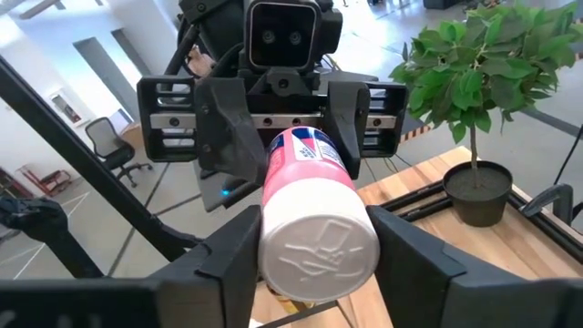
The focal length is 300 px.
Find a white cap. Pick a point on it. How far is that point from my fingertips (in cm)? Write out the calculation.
Where the fingertips would meet: at (318, 216), depth ≈ 10.9 cm
White cap: at (319, 242), depth ≈ 8.5 cm
Forward = object depth - fingertip depth = 8.5 - 10.9 = -2.4 cm
Right of the fingertips ≈ -0.2 cm
Down from the fingertips ≈ 0.3 cm
Straight-line distance = √(forward² + right² + down²) = √((-2.4)² + (-0.2)² + 0.3²) = 2.4 cm
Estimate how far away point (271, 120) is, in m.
0.210
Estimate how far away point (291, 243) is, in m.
0.084
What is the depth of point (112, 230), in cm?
324.6
